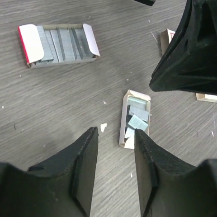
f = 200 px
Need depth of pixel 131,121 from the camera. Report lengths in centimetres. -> Around 21.2 centimetres
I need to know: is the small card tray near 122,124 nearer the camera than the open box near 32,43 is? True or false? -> False
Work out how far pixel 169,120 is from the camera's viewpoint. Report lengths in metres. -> Around 0.257 metres
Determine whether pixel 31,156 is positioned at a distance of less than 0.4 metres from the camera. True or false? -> True
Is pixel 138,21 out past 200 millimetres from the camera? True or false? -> True
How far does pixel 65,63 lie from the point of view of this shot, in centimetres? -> Around 20.3 centimetres
